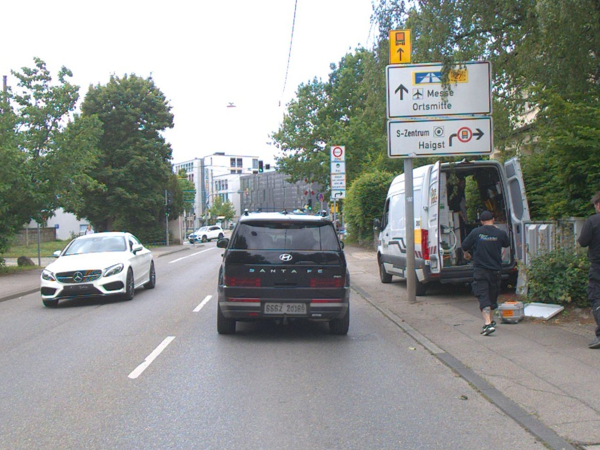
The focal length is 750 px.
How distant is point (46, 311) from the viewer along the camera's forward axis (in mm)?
14657

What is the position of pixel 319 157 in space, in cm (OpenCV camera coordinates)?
(129, -415, 4857)

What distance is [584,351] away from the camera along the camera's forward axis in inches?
341

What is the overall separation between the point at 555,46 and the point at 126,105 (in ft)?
133

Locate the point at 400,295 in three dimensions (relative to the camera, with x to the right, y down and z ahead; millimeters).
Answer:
(2129, 1416, 15886)

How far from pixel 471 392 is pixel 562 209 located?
648 centimetres

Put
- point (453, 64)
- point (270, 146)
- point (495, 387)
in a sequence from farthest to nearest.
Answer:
point (270, 146)
point (453, 64)
point (495, 387)

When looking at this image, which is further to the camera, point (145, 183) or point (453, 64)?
point (145, 183)

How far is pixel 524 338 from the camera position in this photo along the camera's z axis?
32.2ft

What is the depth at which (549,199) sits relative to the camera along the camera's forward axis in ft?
43.2

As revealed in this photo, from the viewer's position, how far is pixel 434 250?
14.3 meters

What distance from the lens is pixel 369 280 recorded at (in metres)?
20.4

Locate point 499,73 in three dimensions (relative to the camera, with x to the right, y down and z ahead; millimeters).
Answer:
(4698, -3404, 17785)

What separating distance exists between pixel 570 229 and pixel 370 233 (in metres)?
29.9

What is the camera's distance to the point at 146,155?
49787 mm

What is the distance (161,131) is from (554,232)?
40.6m

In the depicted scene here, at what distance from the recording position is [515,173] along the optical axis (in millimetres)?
14362

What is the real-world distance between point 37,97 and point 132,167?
909 inches

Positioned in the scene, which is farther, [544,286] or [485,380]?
[544,286]

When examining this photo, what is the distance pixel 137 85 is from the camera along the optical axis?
50647 millimetres

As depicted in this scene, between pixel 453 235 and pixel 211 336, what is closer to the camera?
pixel 211 336

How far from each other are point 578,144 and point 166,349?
272 inches

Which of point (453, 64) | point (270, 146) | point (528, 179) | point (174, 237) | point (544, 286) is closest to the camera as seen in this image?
point (544, 286)
